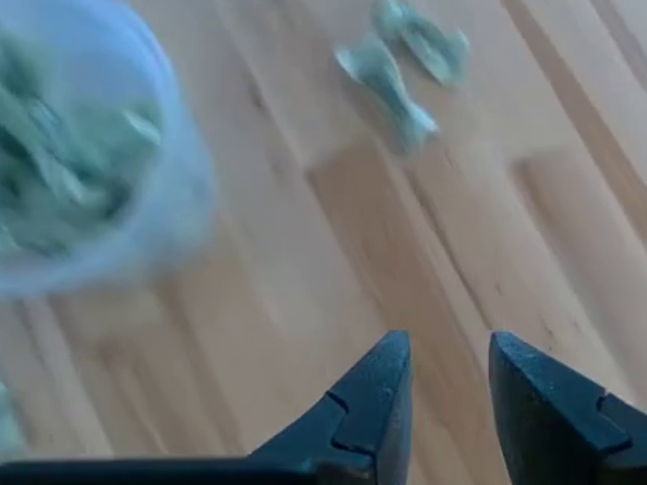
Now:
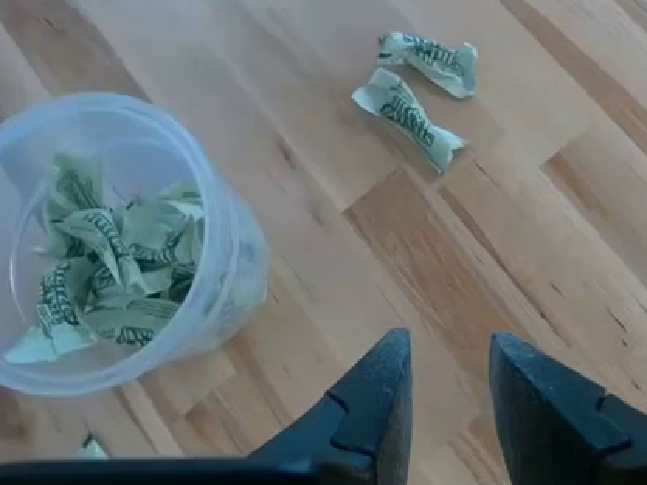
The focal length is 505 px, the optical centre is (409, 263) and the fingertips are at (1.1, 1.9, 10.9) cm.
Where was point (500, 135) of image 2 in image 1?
[474, 131]
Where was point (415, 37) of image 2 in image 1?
[411, 11]
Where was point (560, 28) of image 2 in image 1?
[552, 41]
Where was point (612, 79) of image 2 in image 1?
[590, 103]
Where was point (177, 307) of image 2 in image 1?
[109, 230]
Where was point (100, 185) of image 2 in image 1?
[47, 81]
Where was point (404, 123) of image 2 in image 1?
[383, 94]
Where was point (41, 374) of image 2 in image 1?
out of view
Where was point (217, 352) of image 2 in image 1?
[141, 287]
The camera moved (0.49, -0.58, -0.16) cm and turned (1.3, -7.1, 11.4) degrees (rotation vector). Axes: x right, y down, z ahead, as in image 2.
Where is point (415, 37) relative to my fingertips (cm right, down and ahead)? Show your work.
Same point in image 1: (411, 11)
Lens distortion: small, but there's too little parallax to triangulate reliably
Estimated depth ≈ 25.0 cm
Right of the camera = (x − centre x) × depth ÷ focal length = (415 − 409) × 25.0 ÷ 505 = 0.3 cm
Down from the camera = (y − centre y) × depth ÷ focal length = (37 − 263) × 25.0 ÷ 505 = -11.2 cm
From the fingertips = (right, down, depth) − fingertips = (0.3, -11.2, 25.0) − (1.1, 1.9, 10.9) = (-0.8, -13.1, 14.1) cm
If I closed now, would that point be between the fingertips? no
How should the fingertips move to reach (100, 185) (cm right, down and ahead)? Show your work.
Same point in image 1: (47, 81)
Lens distortion: small
Corrected for the turn = (47, 81) rotated by (-1.3, 7.1, -11.4) degrees = (111, 170)
Parallax in y = 170 − 185 = -15 px
Pixels from centre = 170 − 263 = -93 px
Depth = (focal length × move down − pixels from centre × move ahead) ÷ parallax = (505 × (-0.58) − (-93) × (-0.16)) ÷ (-15) = (-292.9 − 14.88) ÷ (-15) = -307.78 ÷ (-15) = 20.5 cm
Right of the camera ≈ -12.7 cm
Down from the camera ≈ -3.2 cm
From the fingertips = (right, down, depth) − fingertips = (-12.7, -3.2, 20.5) − (1.1, 1.9, 10.9) = (-13.8, -5.1, 9.6) cm
If I closed now, would that point be between the fingertips? no
